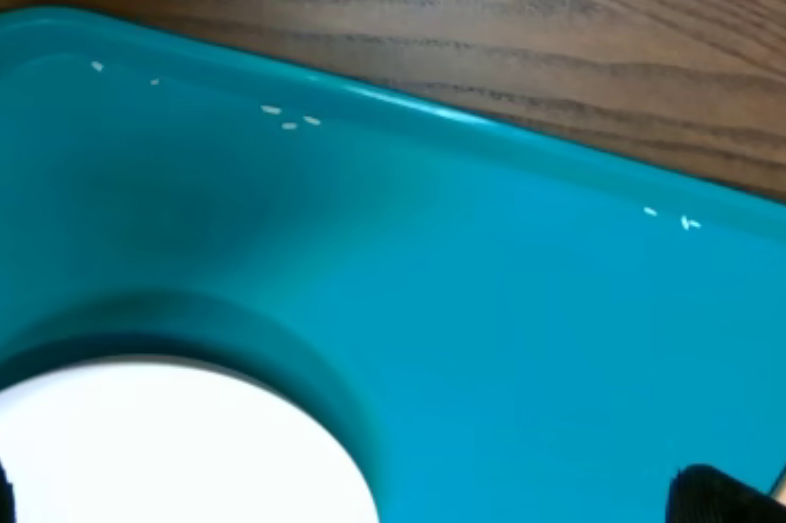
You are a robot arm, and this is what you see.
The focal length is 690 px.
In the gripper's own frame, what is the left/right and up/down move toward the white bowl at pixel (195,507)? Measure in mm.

60 mm to the left, 151 mm down

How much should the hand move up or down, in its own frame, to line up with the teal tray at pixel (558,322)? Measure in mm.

76 mm down

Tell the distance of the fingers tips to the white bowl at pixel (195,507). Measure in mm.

roughly 213 mm

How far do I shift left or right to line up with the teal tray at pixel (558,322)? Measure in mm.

87 mm to the right

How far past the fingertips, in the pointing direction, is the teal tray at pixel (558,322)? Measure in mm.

roughly 164 mm

